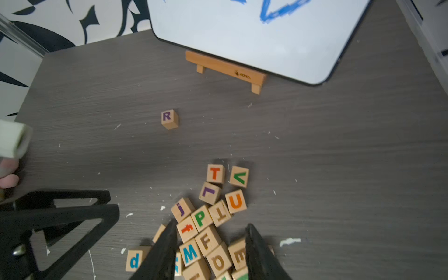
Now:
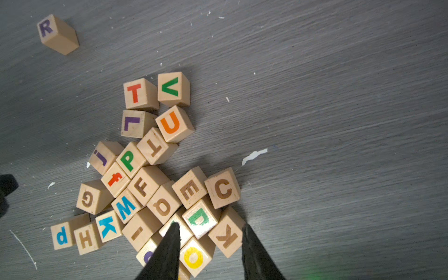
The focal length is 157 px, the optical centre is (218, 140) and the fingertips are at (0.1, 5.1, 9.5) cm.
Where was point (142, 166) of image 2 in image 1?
[209, 225]
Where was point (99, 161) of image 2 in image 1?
[179, 212]
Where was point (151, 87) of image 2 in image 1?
[224, 171]
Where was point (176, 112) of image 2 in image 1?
[241, 194]
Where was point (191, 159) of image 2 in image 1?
[240, 229]
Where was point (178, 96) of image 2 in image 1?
[244, 184]
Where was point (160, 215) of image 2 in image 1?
[215, 268]
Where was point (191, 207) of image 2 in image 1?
[240, 270]
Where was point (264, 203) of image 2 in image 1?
out of view
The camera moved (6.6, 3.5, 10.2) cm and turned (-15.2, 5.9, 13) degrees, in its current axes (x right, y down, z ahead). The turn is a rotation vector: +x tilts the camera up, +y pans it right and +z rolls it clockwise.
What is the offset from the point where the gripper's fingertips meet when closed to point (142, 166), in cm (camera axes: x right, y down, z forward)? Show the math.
In image 1: (209, 225)
Lens distortion: small
Without the rotation = (209, 225) rotated by (15.2, -5.9, -13) degrees = (208, 179)
Parallax in x = 208 - 142 = 66 px
Pixels from centre = 208 - 218 = -10 px
Depth = (focal length * move right - pixels from centre * move ahead) / parallax = (157 * 6.6 - (-10) * 10.2) / 66 = (1036.2 - (-102)) / 66 = 1138.2 / 66 = 17.2 cm
Right of the camera: about -8.4 cm
Down from the camera: about 2.6 cm
From the fingertips = (right, down, depth) - fingertips = (-8.4, 2.6, 17.2) - (0.1, 5.1, 9.5) = (-8.5, -2.5, 7.7) cm
Would closing now pinch that exact spot? no
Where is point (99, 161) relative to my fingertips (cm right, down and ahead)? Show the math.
In image 1: (179, 212)
Lens distortion: small
Without the rotation = (179, 212) rotated by (15.2, -5.9, -13) degrees = (177, 176)
Parallax in x = 177 - 99 = 78 px
Pixels from centre = 177 - 218 = -41 px
Depth = (focal length * move right - pixels from centre * move ahead) / parallax = (157 * 6.6 - (-41) * 10.2) / 78 = (1036.2 - (-418.2)) / 78 = 1454.4 / 78 = 18.6 cm
Right of the camera: about -14.0 cm
Down from the camera: about 2.3 cm
From the fingertips = (right, down, depth) - fingertips = (-14.0, 2.3, 18.6) - (0.1, 5.1, 9.5) = (-14.1, -2.8, 9.1) cm
Would closing now pinch that exact spot? no
